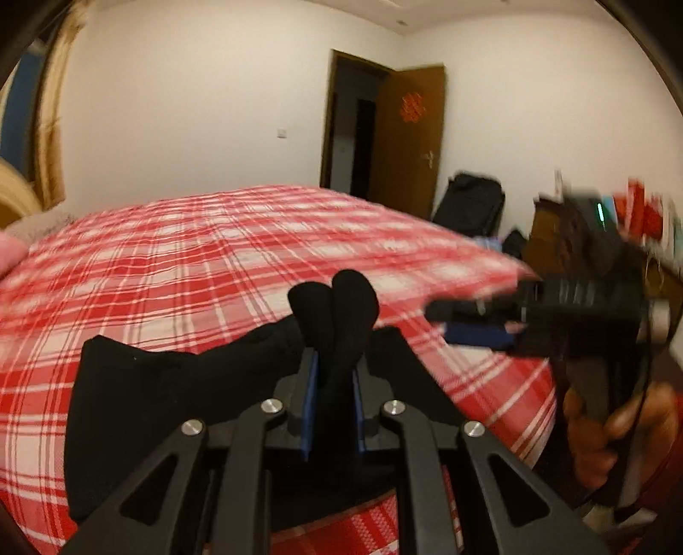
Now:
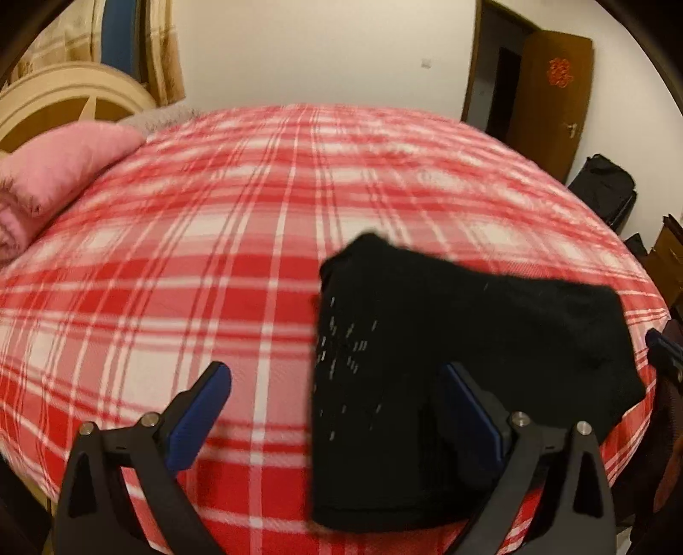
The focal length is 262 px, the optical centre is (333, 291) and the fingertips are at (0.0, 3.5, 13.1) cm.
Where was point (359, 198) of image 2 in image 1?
[165, 300]
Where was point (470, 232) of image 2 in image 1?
[254, 306]
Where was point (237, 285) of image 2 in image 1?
[67, 388]
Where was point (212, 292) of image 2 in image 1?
[55, 393]
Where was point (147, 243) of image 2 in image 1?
[21, 358]
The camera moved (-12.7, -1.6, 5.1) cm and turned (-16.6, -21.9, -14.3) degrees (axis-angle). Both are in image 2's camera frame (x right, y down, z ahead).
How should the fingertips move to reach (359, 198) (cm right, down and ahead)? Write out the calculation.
In image 1: (165, 300)
Lens distortion: too large to triangulate
Depth ≈ 32.0 cm
Right of the camera ≈ 3.3 cm
Down from the camera ≈ -11.9 cm
From the fingertips = (right, down, depth) - fingertips = (3.3, -11.9, 32.0) - (0.0, 3.5, 13.1) = (3.3, -15.4, 18.9) cm
Between the fingers? no
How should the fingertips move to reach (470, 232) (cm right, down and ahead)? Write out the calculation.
In image 1: (254, 306)
Lens distortion: too large to triangulate
Depth ≈ 27.2 cm
Right of the camera ≈ 16.1 cm
Down from the camera ≈ -6.9 cm
From the fingertips = (right, down, depth) - fingertips = (16.1, -6.9, 27.2) - (0.0, 3.5, 13.1) = (16.1, -10.4, 14.1) cm
Between the fingers? no
